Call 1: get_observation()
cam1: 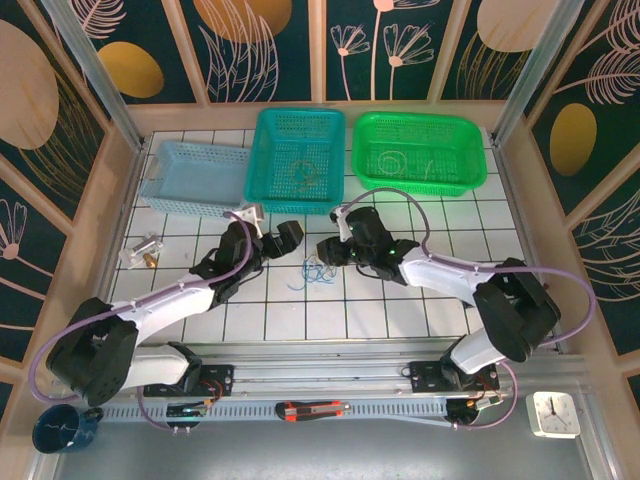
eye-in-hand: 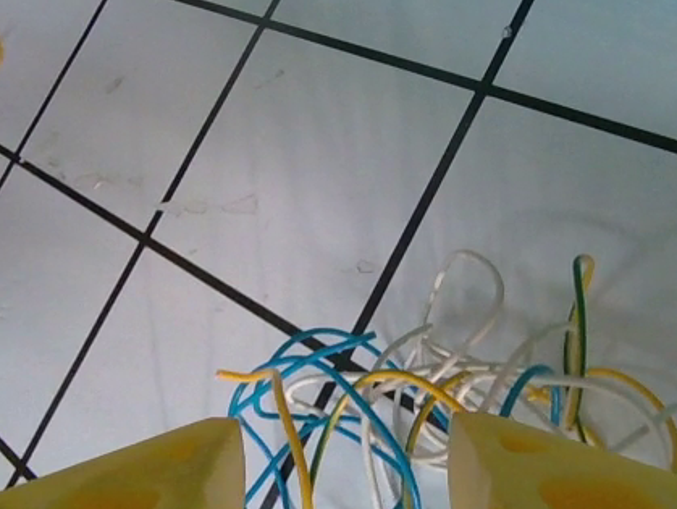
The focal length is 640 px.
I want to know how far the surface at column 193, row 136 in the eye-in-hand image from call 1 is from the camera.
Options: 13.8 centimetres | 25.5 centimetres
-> 25.5 centimetres
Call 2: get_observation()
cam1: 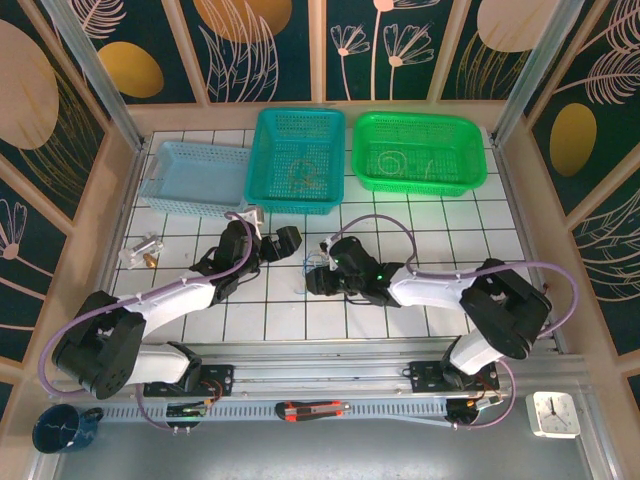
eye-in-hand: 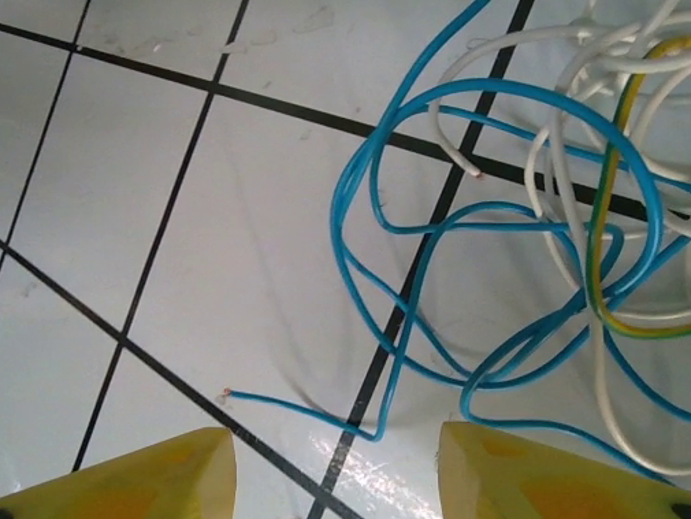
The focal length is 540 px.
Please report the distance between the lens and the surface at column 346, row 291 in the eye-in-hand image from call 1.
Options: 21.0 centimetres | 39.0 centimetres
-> 21.0 centimetres
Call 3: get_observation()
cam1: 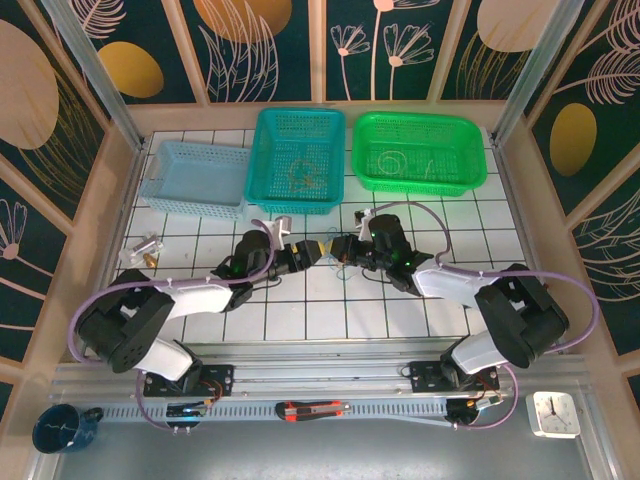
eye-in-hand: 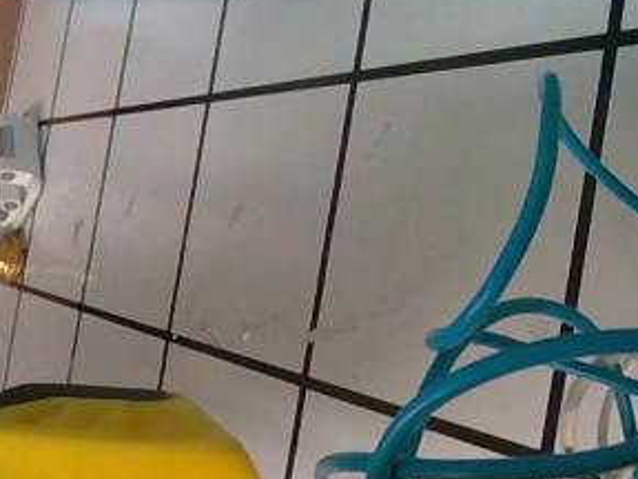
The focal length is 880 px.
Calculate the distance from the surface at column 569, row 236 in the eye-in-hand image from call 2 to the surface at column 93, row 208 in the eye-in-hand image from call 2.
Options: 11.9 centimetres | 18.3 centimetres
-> 18.3 centimetres
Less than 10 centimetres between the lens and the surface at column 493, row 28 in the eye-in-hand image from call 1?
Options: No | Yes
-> No
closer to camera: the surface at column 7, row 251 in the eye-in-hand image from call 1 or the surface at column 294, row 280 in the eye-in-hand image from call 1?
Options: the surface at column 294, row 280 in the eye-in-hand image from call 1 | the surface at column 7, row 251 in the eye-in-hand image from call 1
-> the surface at column 294, row 280 in the eye-in-hand image from call 1
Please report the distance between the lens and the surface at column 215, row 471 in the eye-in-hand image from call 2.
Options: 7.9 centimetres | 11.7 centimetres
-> 7.9 centimetres
